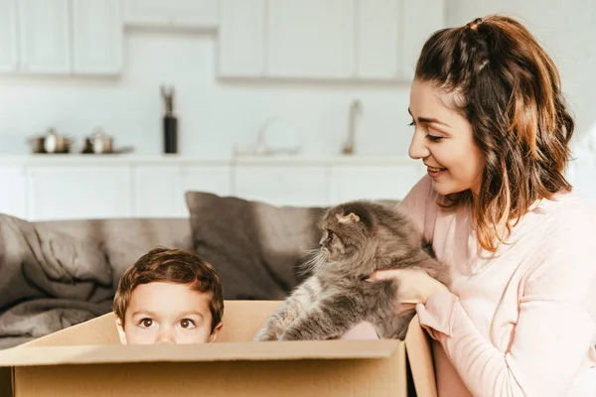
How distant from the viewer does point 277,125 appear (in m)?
5.45

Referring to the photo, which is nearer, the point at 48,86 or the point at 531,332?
the point at 531,332

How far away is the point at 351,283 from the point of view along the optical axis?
1382 mm

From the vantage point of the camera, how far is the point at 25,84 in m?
5.20

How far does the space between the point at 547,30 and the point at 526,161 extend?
2741 millimetres

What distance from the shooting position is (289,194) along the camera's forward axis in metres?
4.98

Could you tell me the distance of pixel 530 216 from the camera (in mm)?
1263

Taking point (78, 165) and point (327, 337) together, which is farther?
point (78, 165)

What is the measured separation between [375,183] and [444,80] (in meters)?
3.86

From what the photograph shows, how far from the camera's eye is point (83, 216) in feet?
15.9

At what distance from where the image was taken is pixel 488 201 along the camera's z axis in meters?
1.28

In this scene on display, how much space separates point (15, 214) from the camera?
466 cm

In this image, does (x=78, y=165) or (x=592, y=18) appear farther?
(x=78, y=165)

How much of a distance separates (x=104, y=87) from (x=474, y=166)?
4484 mm

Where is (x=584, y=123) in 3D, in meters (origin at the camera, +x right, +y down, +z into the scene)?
(1.49, -0.39, 3.46)

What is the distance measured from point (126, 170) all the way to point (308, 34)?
1.77 meters

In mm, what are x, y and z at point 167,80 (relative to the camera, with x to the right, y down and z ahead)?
(-1062, -957, 5402)

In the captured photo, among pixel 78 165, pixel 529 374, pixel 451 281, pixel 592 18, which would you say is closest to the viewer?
pixel 529 374

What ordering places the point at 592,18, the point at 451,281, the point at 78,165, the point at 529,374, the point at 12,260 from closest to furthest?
the point at 529,374, the point at 451,281, the point at 12,260, the point at 592,18, the point at 78,165

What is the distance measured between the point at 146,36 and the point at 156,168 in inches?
48.1

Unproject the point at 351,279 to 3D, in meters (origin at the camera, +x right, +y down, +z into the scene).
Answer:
(0.11, 0.17, 1.40)

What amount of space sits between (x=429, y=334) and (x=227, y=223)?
1.19 meters

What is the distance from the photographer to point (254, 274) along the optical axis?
2262 mm
